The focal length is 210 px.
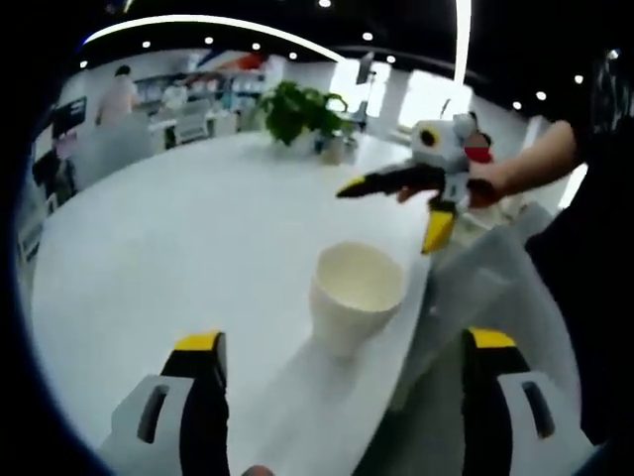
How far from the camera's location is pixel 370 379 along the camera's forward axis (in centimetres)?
19.5

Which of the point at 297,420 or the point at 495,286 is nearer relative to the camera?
the point at 297,420

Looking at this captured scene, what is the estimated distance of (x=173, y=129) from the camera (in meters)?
1.708

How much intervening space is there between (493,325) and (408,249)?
251 millimetres

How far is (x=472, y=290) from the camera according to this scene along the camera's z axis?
240 millimetres

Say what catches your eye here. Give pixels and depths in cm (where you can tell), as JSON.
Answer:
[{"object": "white table", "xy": [178, 248], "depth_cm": 28.3}, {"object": "white cup", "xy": [355, 305]}, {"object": "plant", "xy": [297, 111], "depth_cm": 59.7}]

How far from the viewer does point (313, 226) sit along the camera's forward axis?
40.6 centimetres

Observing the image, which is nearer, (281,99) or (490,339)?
(490,339)

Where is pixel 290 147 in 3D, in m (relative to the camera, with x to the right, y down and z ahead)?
(-0.183, -0.372, 0.735)

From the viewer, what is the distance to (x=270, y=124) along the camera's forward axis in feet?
2.223

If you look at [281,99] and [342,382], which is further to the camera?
[281,99]

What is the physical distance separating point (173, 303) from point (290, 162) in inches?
24.92

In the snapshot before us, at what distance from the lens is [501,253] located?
22.6 centimetres

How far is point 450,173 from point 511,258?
0.141m

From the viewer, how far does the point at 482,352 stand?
70 millimetres

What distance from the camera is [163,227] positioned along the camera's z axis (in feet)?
1.017

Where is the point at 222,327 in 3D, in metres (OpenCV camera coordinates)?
(-0.136, 0.098, 0.206)

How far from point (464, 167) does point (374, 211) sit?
0.943 ft
